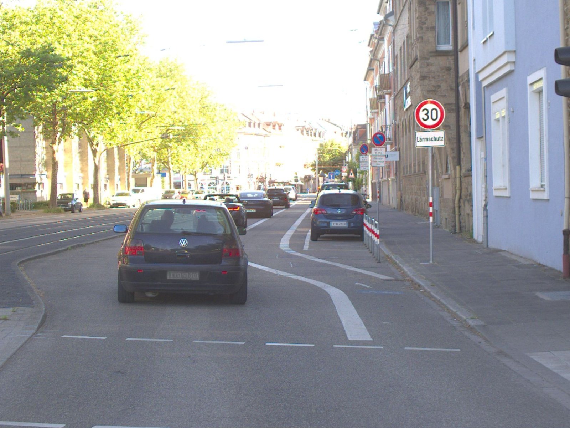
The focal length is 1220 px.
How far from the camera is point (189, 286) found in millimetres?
15059

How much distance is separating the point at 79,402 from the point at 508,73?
18881 mm

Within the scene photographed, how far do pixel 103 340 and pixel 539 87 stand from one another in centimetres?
1273

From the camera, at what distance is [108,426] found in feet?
26.4

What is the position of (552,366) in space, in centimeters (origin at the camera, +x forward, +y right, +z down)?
(1105, 241, 136)

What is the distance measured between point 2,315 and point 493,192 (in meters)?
19.4

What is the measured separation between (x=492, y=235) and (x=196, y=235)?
17224mm

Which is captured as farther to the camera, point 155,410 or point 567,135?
point 567,135

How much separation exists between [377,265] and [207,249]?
10.3 metres

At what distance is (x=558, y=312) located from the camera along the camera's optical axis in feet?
49.1

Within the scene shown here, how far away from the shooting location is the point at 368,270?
78.0 ft

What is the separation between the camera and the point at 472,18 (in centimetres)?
3555

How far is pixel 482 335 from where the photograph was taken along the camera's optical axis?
1354cm

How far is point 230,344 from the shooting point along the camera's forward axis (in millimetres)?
12304

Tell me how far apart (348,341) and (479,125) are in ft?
77.3

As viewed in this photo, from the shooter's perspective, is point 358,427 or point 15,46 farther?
point 15,46

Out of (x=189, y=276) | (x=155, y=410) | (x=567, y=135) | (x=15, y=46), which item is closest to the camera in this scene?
(x=155, y=410)

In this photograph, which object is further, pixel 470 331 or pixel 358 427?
pixel 470 331

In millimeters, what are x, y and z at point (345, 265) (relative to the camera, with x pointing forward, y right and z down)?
(25080, 1233, 1048)

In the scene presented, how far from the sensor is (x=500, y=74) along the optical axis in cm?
2696

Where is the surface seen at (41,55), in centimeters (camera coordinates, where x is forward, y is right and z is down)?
(6509, -1300, -842)

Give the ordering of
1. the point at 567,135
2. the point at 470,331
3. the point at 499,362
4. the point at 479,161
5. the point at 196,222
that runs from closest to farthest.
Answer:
the point at 499,362 < the point at 470,331 < the point at 196,222 < the point at 567,135 < the point at 479,161

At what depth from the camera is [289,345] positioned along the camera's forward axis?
12314 mm
